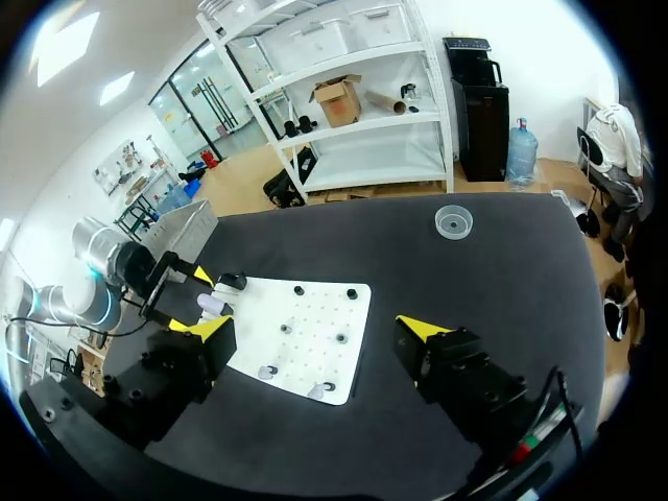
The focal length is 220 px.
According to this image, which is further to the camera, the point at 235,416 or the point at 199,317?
the point at 199,317

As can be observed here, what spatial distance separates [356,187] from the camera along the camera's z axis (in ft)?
5.471

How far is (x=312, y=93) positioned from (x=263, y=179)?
1.602 metres

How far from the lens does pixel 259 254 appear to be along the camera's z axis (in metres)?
0.424

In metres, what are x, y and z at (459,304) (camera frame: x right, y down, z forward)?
(0.168, 0.074, 0.222)

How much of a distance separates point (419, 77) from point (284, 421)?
1.815m

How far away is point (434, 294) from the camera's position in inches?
9.63

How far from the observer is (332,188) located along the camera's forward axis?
5.798ft

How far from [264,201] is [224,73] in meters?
2.669

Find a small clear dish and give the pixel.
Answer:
(454, 221)

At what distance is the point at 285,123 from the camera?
4.416ft

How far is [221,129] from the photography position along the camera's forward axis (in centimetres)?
353.9

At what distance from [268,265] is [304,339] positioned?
6.53 inches

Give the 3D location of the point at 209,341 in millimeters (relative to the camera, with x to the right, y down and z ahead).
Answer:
(-44, 39, 73)

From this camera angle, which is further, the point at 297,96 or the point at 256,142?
the point at 256,142

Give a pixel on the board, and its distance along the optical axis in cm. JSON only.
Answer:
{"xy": [334, 309], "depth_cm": 28.1}

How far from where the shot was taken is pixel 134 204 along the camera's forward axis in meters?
2.822

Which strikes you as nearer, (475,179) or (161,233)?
(161,233)

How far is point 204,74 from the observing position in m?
2.598
